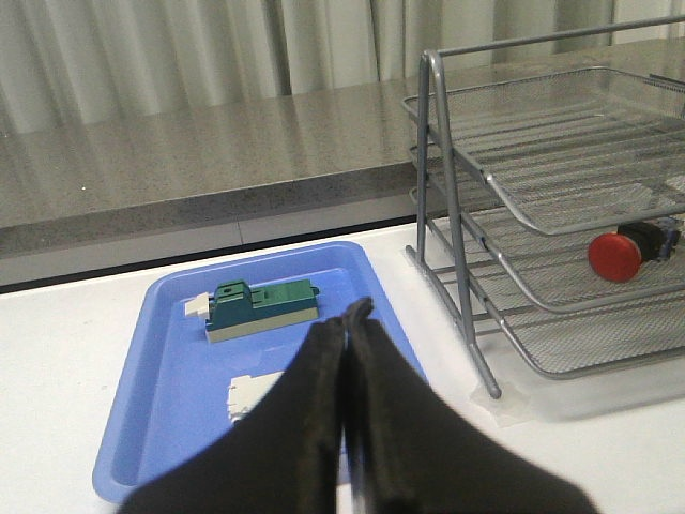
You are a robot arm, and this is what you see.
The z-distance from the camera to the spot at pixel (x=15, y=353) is 58.9 centimetres.
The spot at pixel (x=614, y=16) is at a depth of 124.2 centimetres.
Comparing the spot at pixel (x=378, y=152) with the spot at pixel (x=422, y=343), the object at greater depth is the spot at pixel (x=378, y=152).
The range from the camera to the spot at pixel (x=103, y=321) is 62.4 centimetres.
